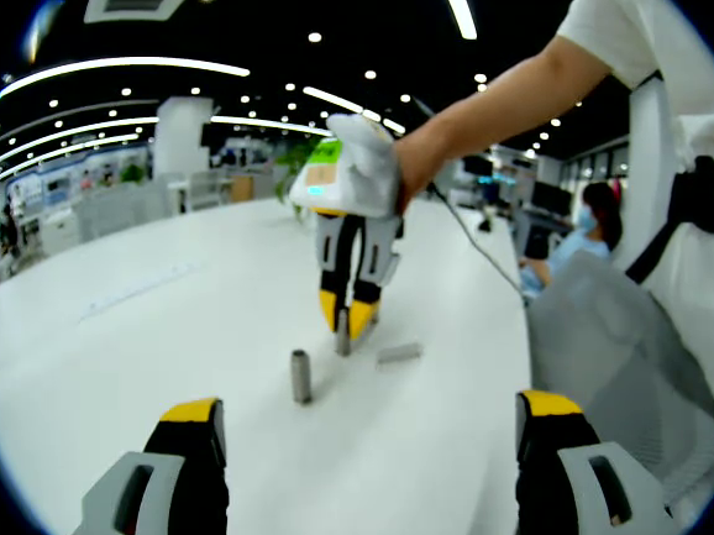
Operator: Please report the distance between the lens and the spot at pixel 146,314. (Unit: cm)
Robot: 28.7 centimetres.
Operator: The spot at pixel 440,365 is how far from the camera? (Unit: cm)
Robot: 26.9 centimetres.
Operator: depth of the spot at pixel 276,120
(Unit: cm)
Robot: 534.5 centimetres.
Operator: Depth estimate for the spot at pixel 445,307, please. (Unit: cm)
Robot: 39.4 centimetres.
Operator: Is the spot at pixel 481,226 farther from the camera than the spot at pixel 281,230, or is it the other way around?
Robot: The spot at pixel 481,226.
Operator: How far off is the spot at pixel 152,339 from whoever took this picture? (Unit: cm)
Robot: 24.5 centimetres.
